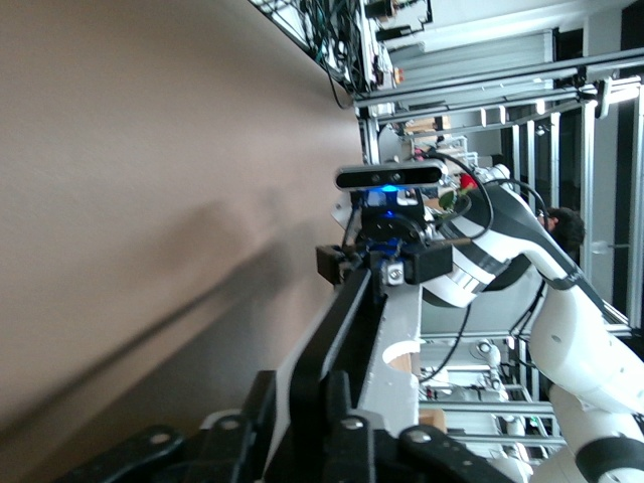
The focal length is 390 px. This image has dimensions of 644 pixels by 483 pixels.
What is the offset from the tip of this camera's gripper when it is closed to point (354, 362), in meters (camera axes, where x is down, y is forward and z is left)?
(0.000, 0.042, -0.026)

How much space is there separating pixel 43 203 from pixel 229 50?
317mm

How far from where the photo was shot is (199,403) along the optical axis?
0.344 metres

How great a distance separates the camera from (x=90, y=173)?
247mm

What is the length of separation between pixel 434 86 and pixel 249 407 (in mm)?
1413

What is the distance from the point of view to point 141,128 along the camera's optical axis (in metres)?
0.296

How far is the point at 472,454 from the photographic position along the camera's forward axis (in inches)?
3.98

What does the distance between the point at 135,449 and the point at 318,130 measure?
2.606 feet

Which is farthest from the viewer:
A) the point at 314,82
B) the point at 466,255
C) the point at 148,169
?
the point at 314,82

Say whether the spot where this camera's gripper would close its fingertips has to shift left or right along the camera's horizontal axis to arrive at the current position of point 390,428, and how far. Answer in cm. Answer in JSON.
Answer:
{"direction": "right", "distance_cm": 3.8}

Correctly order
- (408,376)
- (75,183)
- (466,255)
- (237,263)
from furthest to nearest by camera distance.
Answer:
(466,255)
(237,263)
(75,183)
(408,376)

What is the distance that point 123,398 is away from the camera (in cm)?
26.0

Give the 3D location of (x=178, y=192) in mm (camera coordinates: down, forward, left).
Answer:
(-46, 337, 127)

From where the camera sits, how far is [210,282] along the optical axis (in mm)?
377

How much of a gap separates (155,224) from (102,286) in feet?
0.231

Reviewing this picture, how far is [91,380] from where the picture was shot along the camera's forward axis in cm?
23.7

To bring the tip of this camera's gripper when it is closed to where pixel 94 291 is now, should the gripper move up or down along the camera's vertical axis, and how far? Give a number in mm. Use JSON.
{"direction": "up", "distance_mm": 34}

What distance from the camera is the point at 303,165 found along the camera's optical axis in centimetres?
70.7

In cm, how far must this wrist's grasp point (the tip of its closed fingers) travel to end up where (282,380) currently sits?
1.9

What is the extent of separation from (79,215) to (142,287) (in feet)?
0.232

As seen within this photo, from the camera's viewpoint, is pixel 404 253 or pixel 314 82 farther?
pixel 314 82

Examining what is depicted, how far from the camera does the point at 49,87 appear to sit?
22.4 centimetres

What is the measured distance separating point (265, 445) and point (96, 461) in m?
0.052

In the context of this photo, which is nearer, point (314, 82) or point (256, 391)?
point (256, 391)

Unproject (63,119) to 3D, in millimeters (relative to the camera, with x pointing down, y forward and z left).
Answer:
(-76, 232, 157)

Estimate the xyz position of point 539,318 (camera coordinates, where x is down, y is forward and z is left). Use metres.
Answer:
(0.109, 0.582, -0.322)

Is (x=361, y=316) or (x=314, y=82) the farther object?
(x=314, y=82)
